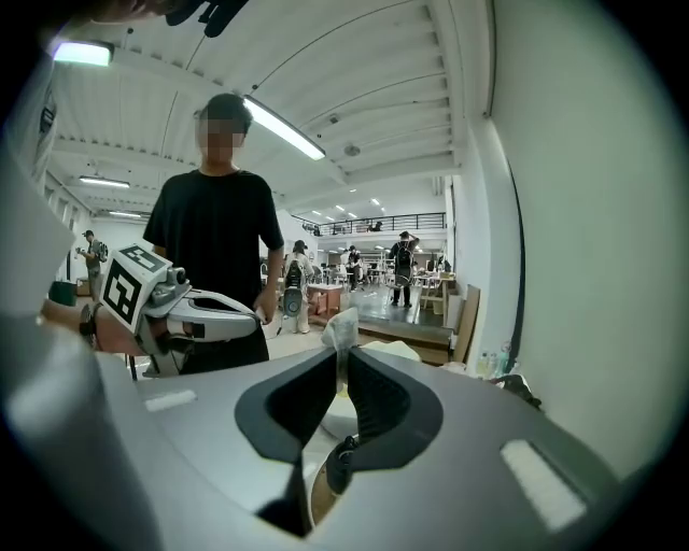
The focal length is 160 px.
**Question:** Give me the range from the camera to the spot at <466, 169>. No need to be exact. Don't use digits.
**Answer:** one hundred fifty-five centimetres

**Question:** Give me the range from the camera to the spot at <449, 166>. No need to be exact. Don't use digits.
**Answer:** one hundred ninety-six centimetres

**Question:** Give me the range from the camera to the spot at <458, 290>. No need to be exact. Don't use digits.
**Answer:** two hundred sixty-four centimetres

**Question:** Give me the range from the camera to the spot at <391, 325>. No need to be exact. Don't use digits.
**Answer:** two hundred forty-nine centimetres

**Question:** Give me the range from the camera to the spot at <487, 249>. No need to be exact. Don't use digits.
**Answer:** one hundred six centimetres

